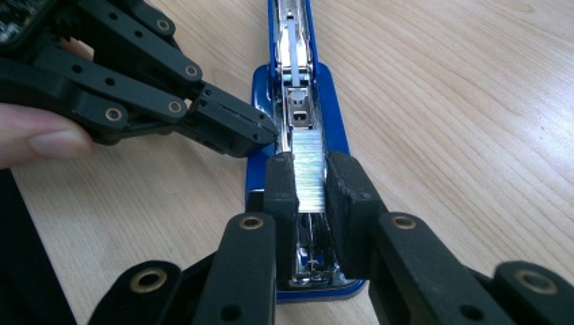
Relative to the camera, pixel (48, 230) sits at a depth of 14.7 centimetres.
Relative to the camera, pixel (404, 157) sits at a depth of 16.7 centimetres.
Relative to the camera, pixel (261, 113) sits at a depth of 13.5 centimetres.
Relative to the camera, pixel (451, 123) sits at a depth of 17.7 centimetres.
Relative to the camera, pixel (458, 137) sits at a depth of 17.3 centimetres.
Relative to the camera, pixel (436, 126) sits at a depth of 17.6 centimetres.
